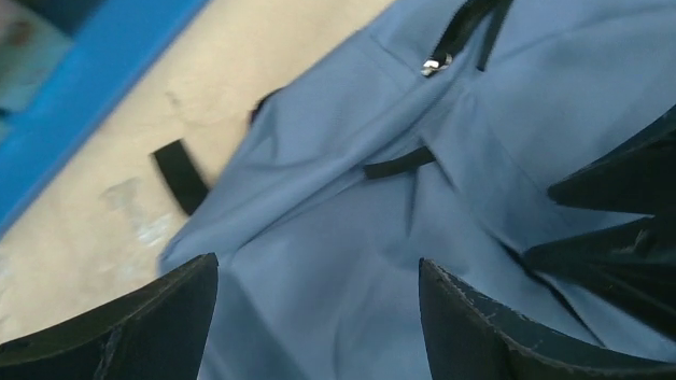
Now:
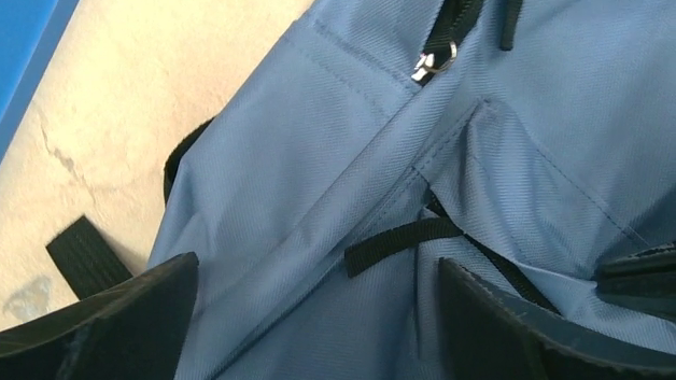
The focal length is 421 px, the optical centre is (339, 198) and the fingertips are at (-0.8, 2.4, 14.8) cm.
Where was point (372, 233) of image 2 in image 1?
[385, 158]
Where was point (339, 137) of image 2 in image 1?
[373, 99]
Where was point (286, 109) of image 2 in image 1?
[342, 79]
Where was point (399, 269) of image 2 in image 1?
[403, 181]
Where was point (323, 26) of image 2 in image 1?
[373, 36]
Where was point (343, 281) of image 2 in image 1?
[362, 183]
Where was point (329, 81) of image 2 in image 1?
[372, 66]
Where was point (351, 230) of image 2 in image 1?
[370, 156]
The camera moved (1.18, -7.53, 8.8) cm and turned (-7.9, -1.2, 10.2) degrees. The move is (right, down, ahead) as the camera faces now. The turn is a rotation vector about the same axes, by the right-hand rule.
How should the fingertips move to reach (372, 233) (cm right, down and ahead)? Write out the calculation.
Same point in image 1: (385, 158)
Lens distortion: small
With the camera's turn undone = (385, 158) rotated by (7.9, 1.2, -10.2) degrees = (382, 90)
Shift in y = 90 − 233 = -143 px
Pixels from centre = 90 − 198 = -108 px
Depth = (focal length × move down − pixels from centre × move ahead) ÷ shift = (421 × (-7.53) − (-108) × 8.8) ÷ (-143) = (-3170.13 − (-950.4)) ÷ (-143) = -2219.73 ÷ (-143) = 15.5 cm
Right of the camera = (x − centre x) × depth ÷ focal length = (372 − 339) × 15.5 ÷ 421 = 1.2 cm
Down from the camera = (y − centre y) × depth ÷ focal length = (233 − 198) × 15.5 ÷ 421 = 1.3 cm
From the fingertips = (right, down, depth) − fingertips = (1.2, 1.3, 15.5) − (-0.8, 2.4, 14.8) = (2.0, -1.1, 0.7) cm
Would the fingertips close on that exact spot? maybe
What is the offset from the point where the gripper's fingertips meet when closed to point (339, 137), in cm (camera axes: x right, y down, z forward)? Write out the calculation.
Same point in image 1: (373, 99)
Lens distortion: small
With the camera's turn undone = (373, 99) rotated by (7.9, 1.2, -10.2) degrees = (359, 30)
Shift in y = 30 − 137 = -107 px
Pixels from centre = 30 − 198 = -168 px
Depth = (focal length × move down − pixels from centre × move ahead) ÷ shift = (421 × (-7.53) − (-168) × 8.8) ÷ (-107) = (-3170.13 − (-1478.4)) ÷ (-107) = -1691.73 ÷ (-107) = 15.8 cm
Right of the camera = (x − centre x) × depth ÷ focal length = (339 − 339) × 15.8 ÷ 421 = 0.0 cm
Down from the camera = (y − centre y) × depth ÷ focal length = (137 − 198) × 15.8 ÷ 421 = -2.3 cm
From the fingertips = (right, down, depth) − fingertips = (0.0, -2.3, 15.8) − (-0.8, 2.4, 14.8) = (0.8, -4.7, 1.0) cm
Would the fingertips close on that exact spot? no
